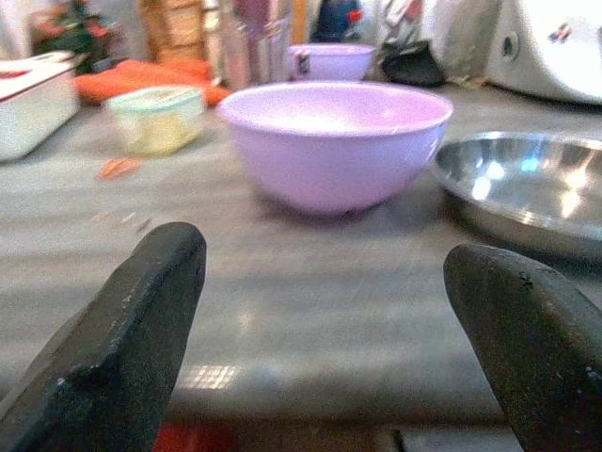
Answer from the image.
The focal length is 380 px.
[INFO] depth to the spot at column 130, row 237: 8.3 inches.
[INFO] estimated depth of the spot at column 163, row 58: 24.7 inches.
[INFO] the spot at column 370, row 160 minus the spot at column 102, row 368 depth: 5.6 inches.
[INFO] the spot at column 244, row 125 camera range: 8.1 inches.
[INFO] the spot at column 40, row 127 depth value: 14.0 inches.
[INFO] sensor-to-spot at column 231, row 104 distance: 9.7 inches.
[INFO] true distance the spot at column 40, row 127 to the spot at column 244, row 125: 10.4 inches.
